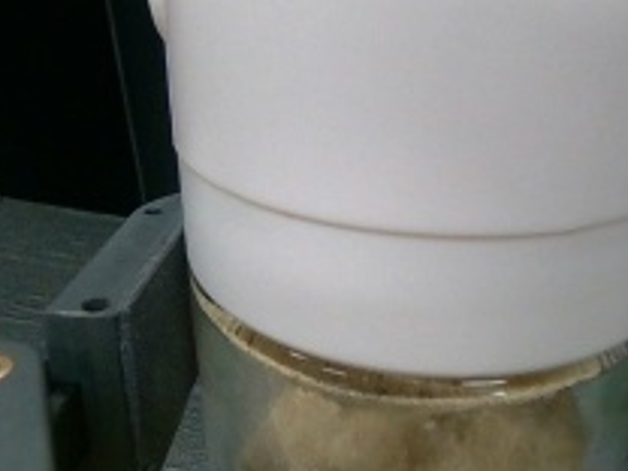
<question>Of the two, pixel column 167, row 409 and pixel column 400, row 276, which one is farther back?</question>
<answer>Pixel column 167, row 409.</answer>
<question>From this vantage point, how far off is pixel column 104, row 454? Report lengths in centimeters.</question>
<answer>~7.9 centimeters.</answer>
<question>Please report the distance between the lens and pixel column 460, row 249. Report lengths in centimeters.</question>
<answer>~6.4 centimeters.</answer>
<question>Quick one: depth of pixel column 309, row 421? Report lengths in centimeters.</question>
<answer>~7.6 centimeters.</answer>
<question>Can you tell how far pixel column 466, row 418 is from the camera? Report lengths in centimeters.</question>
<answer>~7.2 centimeters.</answer>
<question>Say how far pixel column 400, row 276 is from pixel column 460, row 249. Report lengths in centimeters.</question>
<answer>~0.7 centimeters.</answer>
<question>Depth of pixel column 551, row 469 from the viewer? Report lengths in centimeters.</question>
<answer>~7.6 centimeters.</answer>
